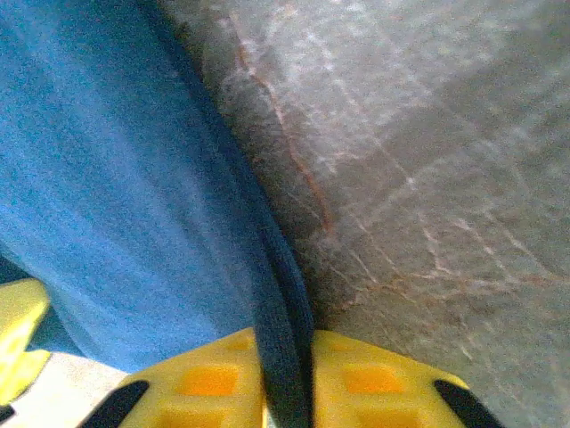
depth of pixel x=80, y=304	14.8 cm
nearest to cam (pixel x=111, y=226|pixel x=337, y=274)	pixel x=337, y=274
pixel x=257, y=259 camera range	7.3 cm
